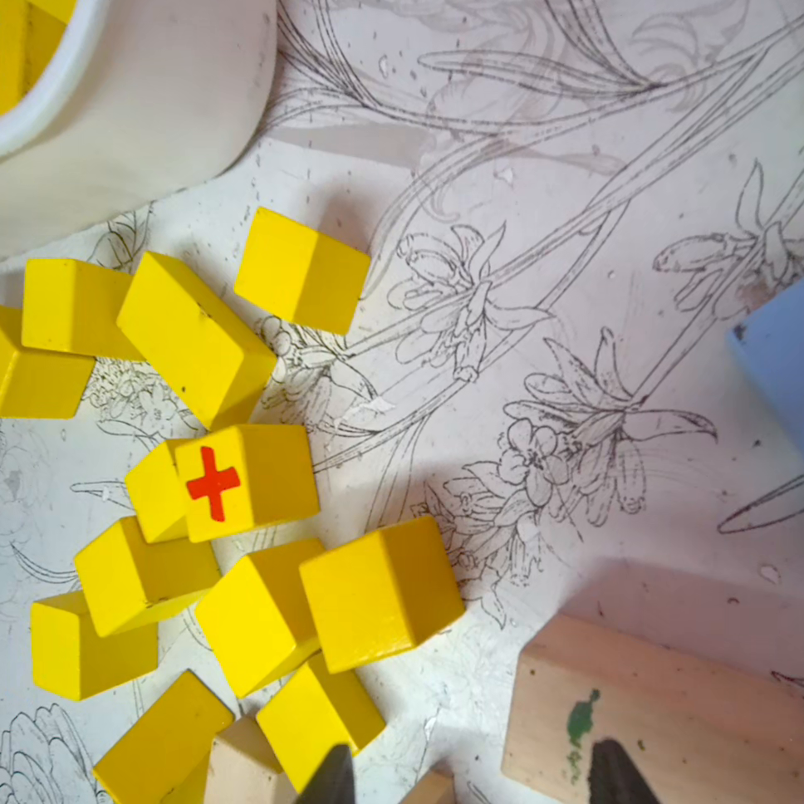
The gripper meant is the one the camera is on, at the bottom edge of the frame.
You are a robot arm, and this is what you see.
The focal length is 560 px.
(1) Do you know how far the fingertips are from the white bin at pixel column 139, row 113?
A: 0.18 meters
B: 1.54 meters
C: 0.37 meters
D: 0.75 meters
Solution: A: 0.18 meters
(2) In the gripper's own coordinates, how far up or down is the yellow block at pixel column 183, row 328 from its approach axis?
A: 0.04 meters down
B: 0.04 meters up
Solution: B: 0.04 meters up
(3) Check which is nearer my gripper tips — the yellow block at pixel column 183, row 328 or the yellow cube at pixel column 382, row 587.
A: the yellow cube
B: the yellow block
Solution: A: the yellow cube
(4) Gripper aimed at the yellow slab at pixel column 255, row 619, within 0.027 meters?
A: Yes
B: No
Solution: B: No
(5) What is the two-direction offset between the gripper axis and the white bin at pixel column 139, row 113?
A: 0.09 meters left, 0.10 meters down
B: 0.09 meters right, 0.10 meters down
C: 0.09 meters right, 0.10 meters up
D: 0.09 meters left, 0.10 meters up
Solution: D: 0.09 meters left, 0.10 meters up
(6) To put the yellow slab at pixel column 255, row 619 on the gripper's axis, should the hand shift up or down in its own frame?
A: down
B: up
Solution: A: down
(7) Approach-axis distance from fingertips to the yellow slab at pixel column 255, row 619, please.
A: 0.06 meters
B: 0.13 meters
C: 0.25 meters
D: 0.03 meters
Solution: A: 0.06 meters
